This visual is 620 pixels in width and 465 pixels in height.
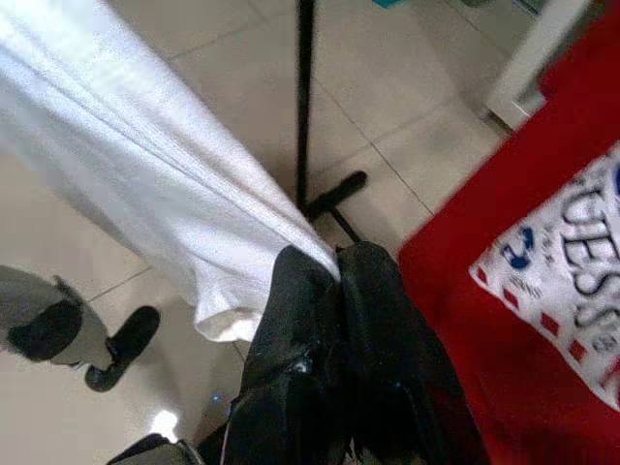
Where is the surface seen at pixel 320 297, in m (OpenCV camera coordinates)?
(0.002, 0.013, 0.070)

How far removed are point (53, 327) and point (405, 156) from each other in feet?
2.65

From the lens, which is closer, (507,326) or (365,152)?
(507,326)

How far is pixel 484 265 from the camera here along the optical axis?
0.41 m

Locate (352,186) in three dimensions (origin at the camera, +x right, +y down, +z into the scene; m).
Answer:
(0.095, -0.096, 0.912)

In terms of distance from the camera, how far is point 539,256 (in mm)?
341

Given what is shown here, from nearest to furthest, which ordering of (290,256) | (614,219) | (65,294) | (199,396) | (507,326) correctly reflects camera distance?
1. (290,256)
2. (614,219)
3. (507,326)
4. (65,294)
5. (199,396)

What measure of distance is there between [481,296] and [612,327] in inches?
5.44

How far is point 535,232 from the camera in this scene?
0.35m

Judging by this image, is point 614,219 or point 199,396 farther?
point 199,396

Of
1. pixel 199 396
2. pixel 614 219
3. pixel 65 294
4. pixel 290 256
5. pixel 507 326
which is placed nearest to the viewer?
pixel 290 256

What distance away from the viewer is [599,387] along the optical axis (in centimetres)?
27.8

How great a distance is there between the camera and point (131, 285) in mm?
855

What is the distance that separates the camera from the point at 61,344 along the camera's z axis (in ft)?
1.60

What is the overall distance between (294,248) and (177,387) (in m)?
0.80

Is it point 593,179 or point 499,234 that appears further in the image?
point 499,234

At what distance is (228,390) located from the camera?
2.536ft

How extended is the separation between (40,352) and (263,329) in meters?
0.53

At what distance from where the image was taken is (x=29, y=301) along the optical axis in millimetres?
452

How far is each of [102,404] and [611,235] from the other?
0.86m

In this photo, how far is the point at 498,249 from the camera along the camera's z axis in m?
0.39

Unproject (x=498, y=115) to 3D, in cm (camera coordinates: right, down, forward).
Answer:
(47.7, -28.6, 98.7)

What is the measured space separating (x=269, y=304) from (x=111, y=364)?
0.81 meters
